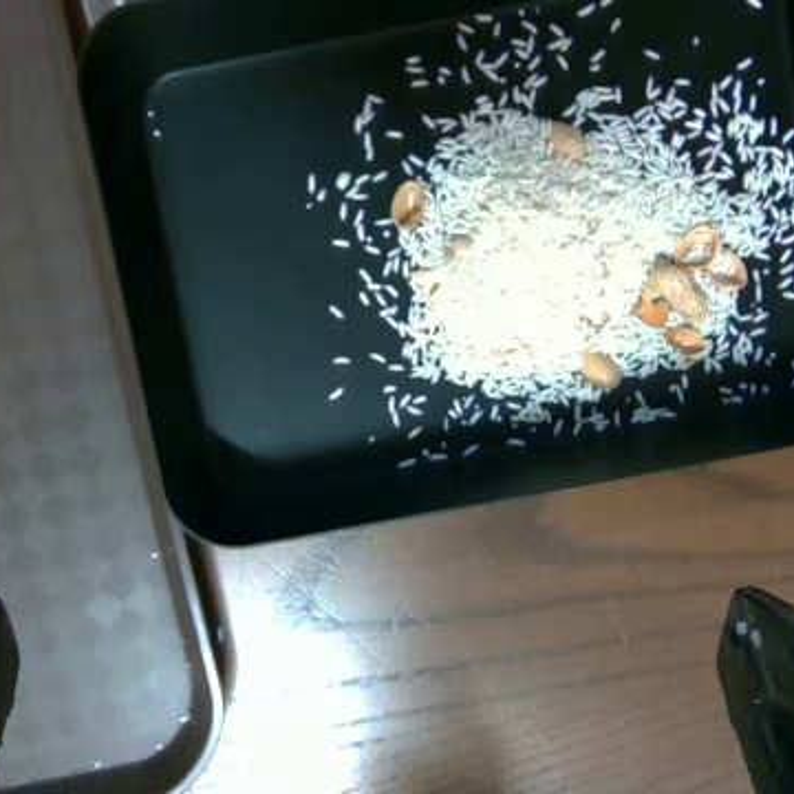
The left/right gap between the gripper fingers and the black tray seen at x=279, y=473 measures 3.1 cm left.
The black tray seen at x=279, y=473 lies ahead of the gripper tips, along the gripper axis, by 17.6 cm.
